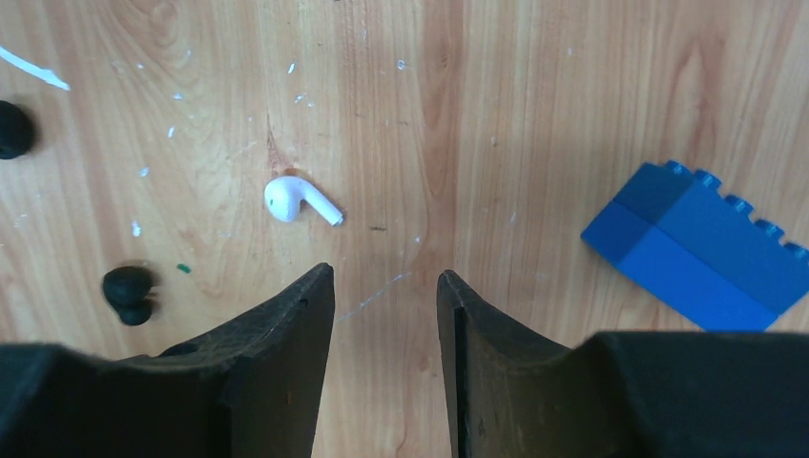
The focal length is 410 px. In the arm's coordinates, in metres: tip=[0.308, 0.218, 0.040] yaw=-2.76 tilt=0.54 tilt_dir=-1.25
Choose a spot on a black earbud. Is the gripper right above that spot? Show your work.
Black earbud: pixel (127, 283)
Where the gripper would land: (384, 248)
Gap right in the picture ≈ -0.108 m
Gap up in the picture ≈ -0.011 m
Picture right, in the arm's axes = (cos(yaw), sin(yaw)) = (cos(-2.76), sin(-2.76)) = (-0.928, -0.372)
Picture up, in the arm's axes = (-sin(yaw), cos(yaw)) = (0.372, -0.928)
Move = gap right · picture right + gap up · picture up = -0.108 · (-0.928, -0.372) + (-0.011) · (0.372, -0.928) = (0.096, 0.050) m
New position = tip + move = (0.308, 0.218) + (0.096, 0.050) = (0.404, 0.268) m
Length of the move = √(0.096² + 0.050²) = 0.108 m
Lined up (within 0.02 m)? 0.108 ≥ 0.02, so no
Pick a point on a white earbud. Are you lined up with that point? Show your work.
White earbud: pixel (287, 190)
Where the gripper would land: (384, 248)
Gap right in the picture ≈ -0.038 m
Gap up in the picture ≈ 0.027 m
Picture right, in the arm's axes = (cos(yaw), sin(yaw)) = (cos(-2.76), sin(-2.76)) = (-0.928, -0.372)
Picture up, in the arm's axes = (-sin(yaw), cos(yaw)) = (0.372, -0.928)
Move = gap right · picture right + gap up · picture up = -0.038 · (-0.928, -0.372) + 0.027 · (0.372, -0.928) = (0.045, -0.011) m
New position = tip + move = (0.308, 0.218) + (0.045, -0.011) = (0.353, 0.207) m
Length of the move = √(0.045² + (-0.011)²) = 0.046 m
Lined up (within 0.02 m)? 0.046 ≥ 0.02, so no
